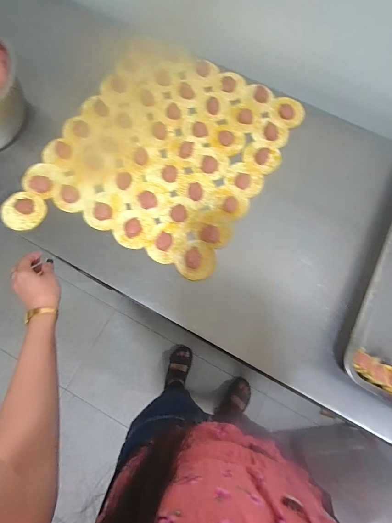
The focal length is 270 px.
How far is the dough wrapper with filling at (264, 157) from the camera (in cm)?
61.6
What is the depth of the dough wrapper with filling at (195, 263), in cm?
53.8
